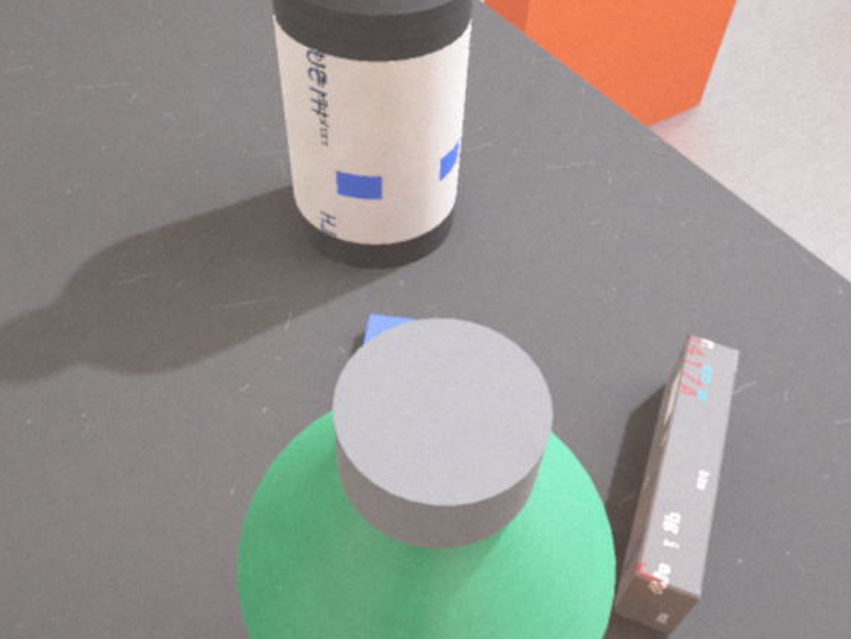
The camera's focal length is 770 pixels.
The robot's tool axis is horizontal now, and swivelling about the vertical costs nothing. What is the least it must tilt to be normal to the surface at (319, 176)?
0 degrees
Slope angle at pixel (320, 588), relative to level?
55 degrees
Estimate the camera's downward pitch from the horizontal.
51 degrees
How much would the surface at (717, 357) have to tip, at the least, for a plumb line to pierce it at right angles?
0 degrees
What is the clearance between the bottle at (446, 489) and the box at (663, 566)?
0.030 metres
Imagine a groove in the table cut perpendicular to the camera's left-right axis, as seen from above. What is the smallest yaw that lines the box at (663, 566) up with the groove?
20 degrees
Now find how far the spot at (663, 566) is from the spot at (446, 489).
0.140 metres
